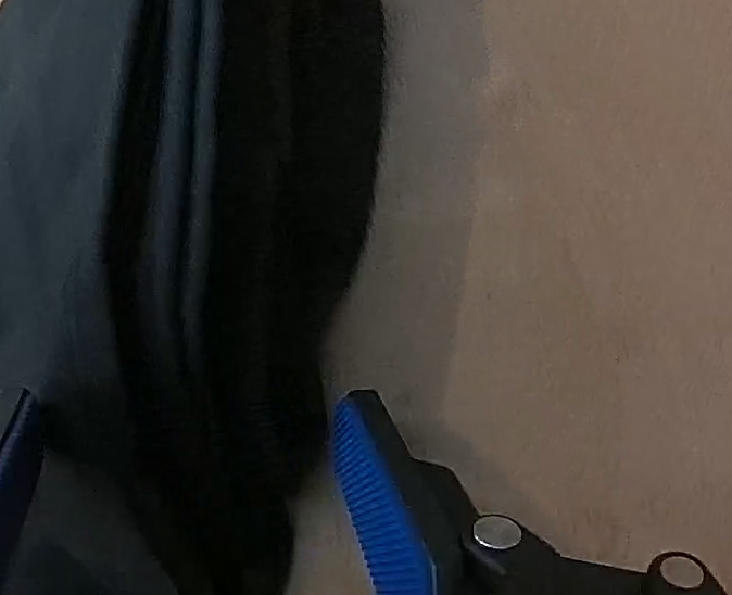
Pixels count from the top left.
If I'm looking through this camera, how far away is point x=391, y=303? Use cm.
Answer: 15.1 centimetres
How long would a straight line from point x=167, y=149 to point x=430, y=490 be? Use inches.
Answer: 2.9 inches
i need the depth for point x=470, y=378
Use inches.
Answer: 5.5 inches
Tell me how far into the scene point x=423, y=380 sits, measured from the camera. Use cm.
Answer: 14.3 centimetres
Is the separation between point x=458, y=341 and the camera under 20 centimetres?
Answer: yes
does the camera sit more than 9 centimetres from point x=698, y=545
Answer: yes
